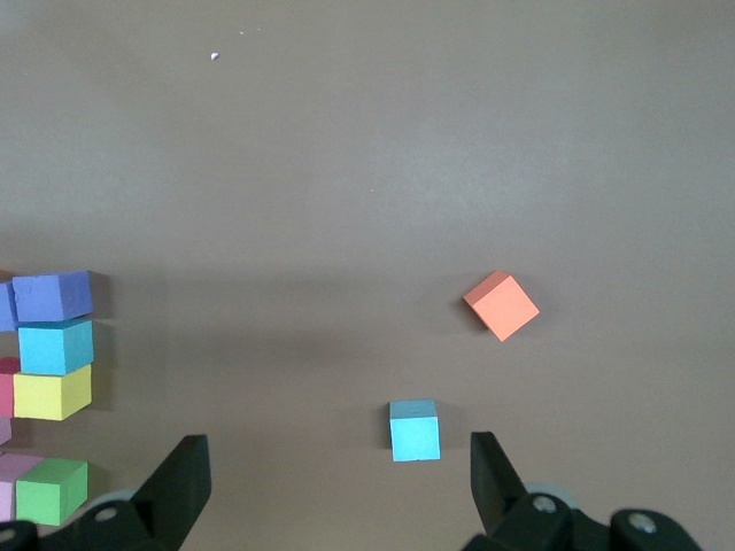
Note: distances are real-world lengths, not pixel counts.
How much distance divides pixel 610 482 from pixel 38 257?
0.87 metres

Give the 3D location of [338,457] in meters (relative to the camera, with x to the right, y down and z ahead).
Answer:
(-0.046, 0.260, 0.639)

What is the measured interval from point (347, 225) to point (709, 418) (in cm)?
57.1

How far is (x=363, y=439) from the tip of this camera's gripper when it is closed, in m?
0.50

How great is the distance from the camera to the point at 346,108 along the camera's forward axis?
1.887ft

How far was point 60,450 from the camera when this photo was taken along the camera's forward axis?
65.2 centimetres

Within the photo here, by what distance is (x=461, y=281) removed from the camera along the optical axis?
60.0 cm

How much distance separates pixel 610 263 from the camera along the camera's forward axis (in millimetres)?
591

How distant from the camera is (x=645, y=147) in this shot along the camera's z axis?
570 mm

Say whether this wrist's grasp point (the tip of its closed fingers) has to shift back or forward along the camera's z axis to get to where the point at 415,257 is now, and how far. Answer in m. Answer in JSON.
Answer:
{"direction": "forward", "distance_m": 0.434}

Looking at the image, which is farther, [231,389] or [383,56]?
[231,389]

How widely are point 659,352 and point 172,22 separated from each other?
2.572ft

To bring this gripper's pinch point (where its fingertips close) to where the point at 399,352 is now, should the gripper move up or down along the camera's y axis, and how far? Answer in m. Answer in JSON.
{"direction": "down", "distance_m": 0.045}

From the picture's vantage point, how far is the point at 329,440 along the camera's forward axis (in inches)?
25.05

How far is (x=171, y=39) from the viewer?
57.0 centimetres

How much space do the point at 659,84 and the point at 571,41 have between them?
125 millimetres

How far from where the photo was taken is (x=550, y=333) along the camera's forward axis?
606mm

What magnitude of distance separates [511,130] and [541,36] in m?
0.12

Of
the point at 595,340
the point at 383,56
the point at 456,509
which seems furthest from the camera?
the point at 456,509

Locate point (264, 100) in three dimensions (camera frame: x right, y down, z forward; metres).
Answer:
(-0.137, -0.231, 0.577)

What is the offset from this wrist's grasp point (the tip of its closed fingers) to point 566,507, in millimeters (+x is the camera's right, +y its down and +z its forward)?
(57, -6, -61)

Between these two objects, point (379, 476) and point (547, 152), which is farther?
point (379, 476)

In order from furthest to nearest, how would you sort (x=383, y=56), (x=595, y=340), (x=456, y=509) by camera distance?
(x=456, y=509) → (x=595, y=340) → (x=383, y=56)

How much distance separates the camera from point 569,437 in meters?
0.62

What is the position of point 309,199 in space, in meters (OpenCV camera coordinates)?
(-0.081, -0.104, 0.592)

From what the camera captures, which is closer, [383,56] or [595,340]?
[383,56]

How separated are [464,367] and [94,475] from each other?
56.9 centimetres
